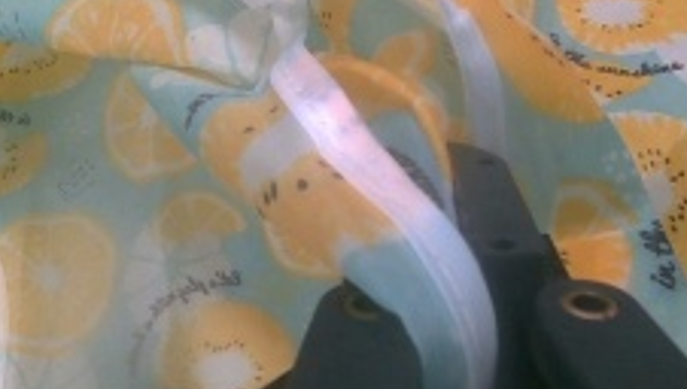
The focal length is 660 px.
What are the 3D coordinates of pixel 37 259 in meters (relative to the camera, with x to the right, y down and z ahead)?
(-0.106, 0.023, 0.238)

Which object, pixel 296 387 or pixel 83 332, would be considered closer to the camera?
pixel 296 387

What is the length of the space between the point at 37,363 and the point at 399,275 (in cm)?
19.0

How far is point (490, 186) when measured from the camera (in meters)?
0.100

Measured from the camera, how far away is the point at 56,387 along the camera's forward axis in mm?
221

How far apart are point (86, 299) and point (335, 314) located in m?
0.184

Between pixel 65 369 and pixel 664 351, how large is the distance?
8.13 inches

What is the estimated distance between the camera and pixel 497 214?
0.298 feet

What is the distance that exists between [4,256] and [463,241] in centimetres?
20.7

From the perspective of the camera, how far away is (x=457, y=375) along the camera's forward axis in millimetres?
72

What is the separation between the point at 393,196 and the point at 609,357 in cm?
3.1

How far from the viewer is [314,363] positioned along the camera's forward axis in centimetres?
6.5

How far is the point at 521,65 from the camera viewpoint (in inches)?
6.16

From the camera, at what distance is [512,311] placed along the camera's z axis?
0.256 feet

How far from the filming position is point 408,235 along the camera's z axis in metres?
0.077

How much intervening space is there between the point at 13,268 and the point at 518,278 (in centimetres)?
20.9

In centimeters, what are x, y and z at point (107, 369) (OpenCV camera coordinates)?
(-7.7, 5.7, 22.4)

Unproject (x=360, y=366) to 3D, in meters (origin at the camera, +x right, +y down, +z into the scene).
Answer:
(0.002, 0.016, 0.064)

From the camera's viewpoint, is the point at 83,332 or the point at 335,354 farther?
the point at 83,332

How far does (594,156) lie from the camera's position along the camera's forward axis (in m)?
0.170

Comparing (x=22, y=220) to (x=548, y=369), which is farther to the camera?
(x=22, y=220)
